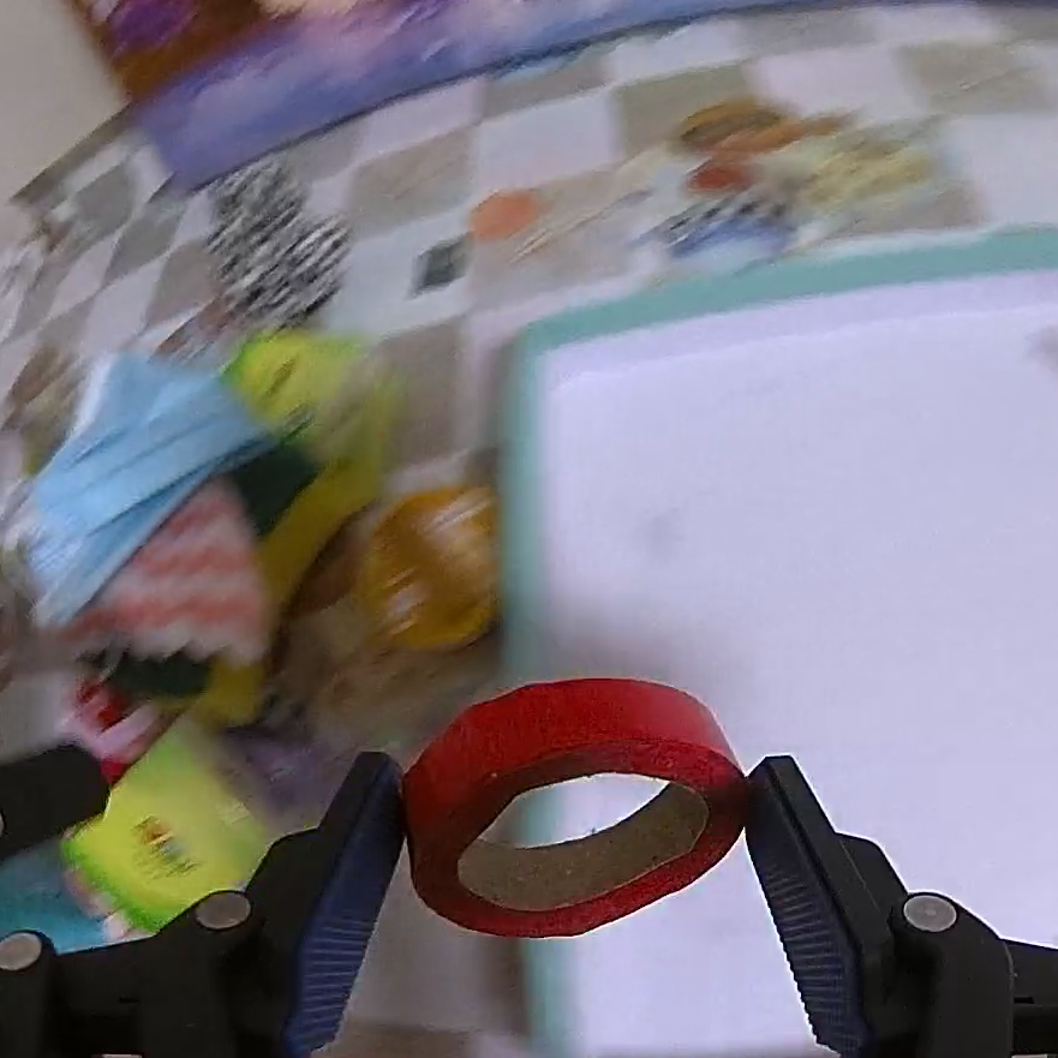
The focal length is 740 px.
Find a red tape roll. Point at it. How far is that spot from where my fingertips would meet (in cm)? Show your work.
Where the fingertips would meet: at (572, 775), depth ≈ 12.9 cm
Red tape roll: at (537, 736), depth ≈ 10.4 cm
Ahead = object depth − fingertip depth = 10.4 − 12.9 = -2.5 cm
Right of the fingertips ≈ -0.5 cm
Down from the fingertips ≈ -1.3 cm
Total distance = √(ahead² + right² + down²) = √((-2.5)² + (-0.5)² + (-1.3)²) = 2.9 cm
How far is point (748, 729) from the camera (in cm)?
18.9
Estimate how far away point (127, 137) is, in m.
0.381
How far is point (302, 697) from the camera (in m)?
0.237
